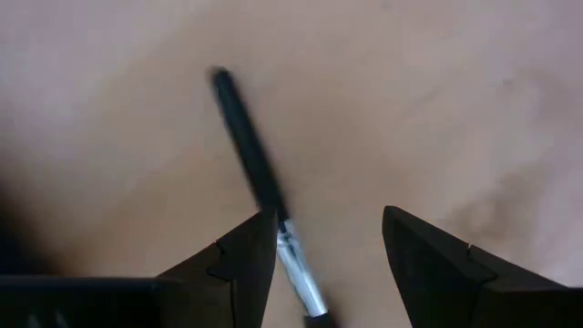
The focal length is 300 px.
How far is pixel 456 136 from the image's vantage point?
136mm

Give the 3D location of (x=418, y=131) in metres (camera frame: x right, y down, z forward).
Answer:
(0.058, -0.017, 0.137)

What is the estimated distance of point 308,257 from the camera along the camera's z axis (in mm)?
151

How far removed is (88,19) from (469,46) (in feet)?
0.60

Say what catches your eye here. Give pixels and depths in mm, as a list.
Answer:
- dark brush [255,173]: 147 mm

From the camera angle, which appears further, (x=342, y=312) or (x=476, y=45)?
(x=342, y=312)

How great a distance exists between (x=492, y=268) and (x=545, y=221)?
0.352 feet

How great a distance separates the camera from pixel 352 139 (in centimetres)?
14.1

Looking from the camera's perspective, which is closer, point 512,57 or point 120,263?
point 512,57

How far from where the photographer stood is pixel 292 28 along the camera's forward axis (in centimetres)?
13.7

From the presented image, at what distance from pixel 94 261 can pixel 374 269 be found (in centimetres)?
15.4

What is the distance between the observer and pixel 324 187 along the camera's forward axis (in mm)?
145

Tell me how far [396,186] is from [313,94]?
5.9cm

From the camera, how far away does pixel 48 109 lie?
155mm

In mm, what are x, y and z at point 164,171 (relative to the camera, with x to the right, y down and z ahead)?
(-67, 2, 152)

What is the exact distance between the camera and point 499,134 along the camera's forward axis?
0.13 metres

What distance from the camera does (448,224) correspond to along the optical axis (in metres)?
0.14
